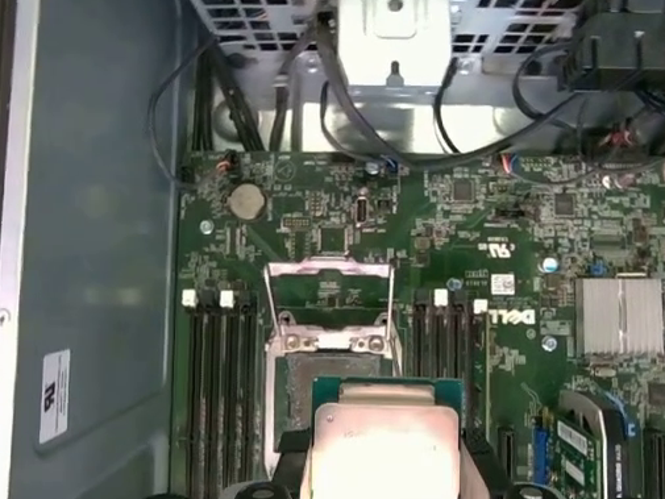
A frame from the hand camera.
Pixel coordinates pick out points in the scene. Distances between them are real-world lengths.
Measure the straight-line distance from point (28,485) to point (137,144).
Answer: 150 mm.
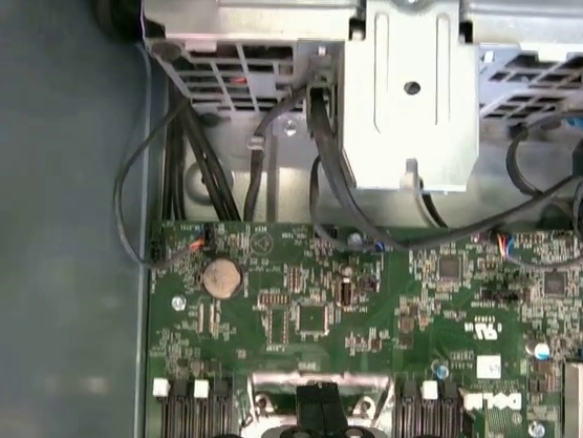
Measure the straight-line distance from point (483,301) to point (473,261).
Answer: 23 mm.
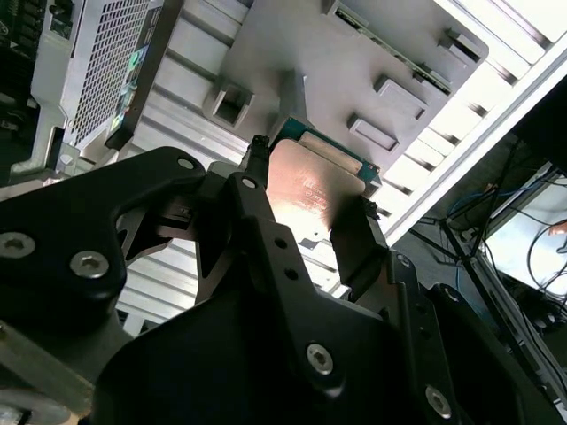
Measure the straight-line distance from point (348,196) to point (330,362).
Answer: 94 mm.
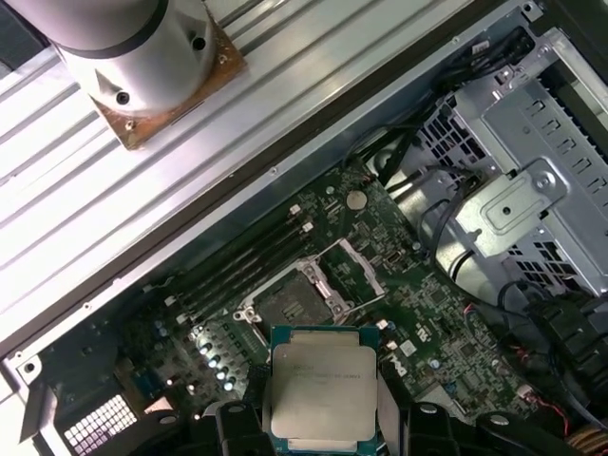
Measure the straight-line distance from point (151,278) to point (353,71).
Answer: 294 mm.
